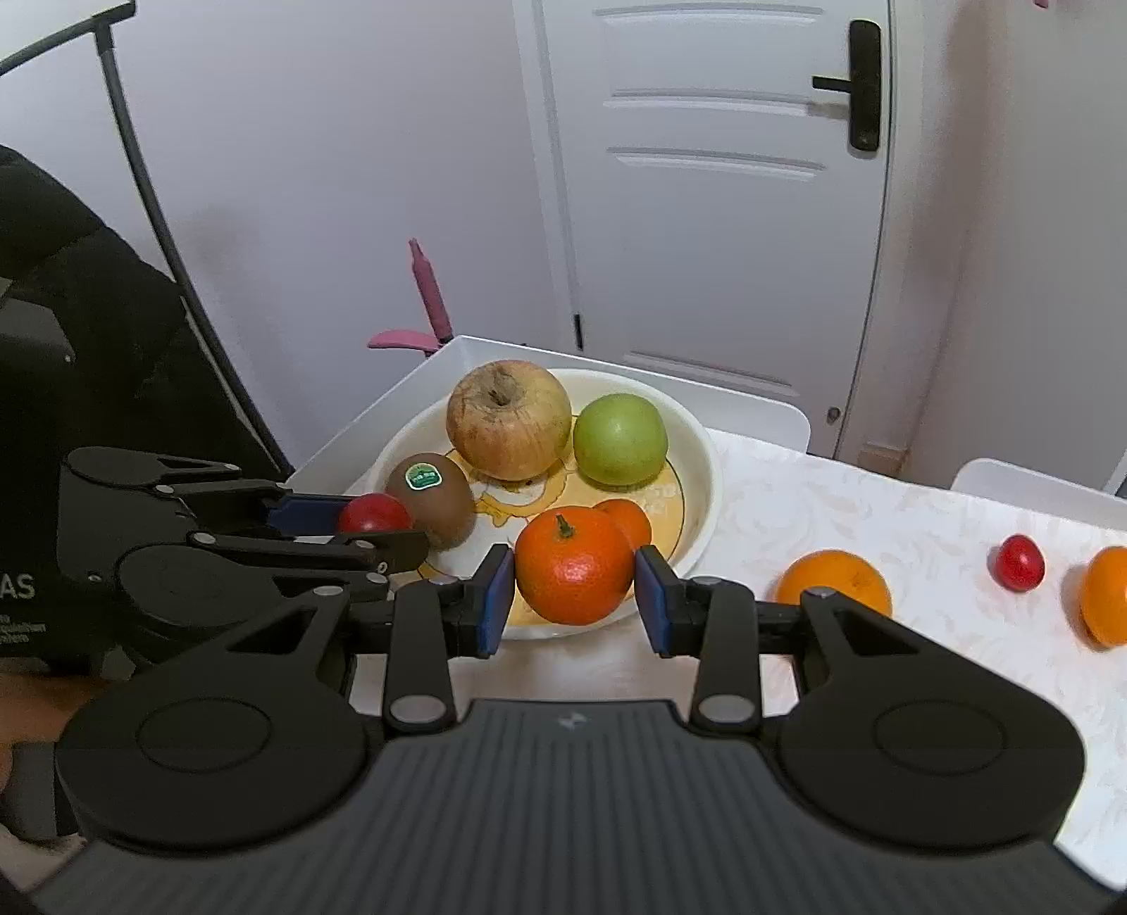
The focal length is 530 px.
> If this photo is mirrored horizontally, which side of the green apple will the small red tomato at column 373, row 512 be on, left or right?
Right.
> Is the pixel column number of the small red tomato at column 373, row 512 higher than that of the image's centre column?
No.
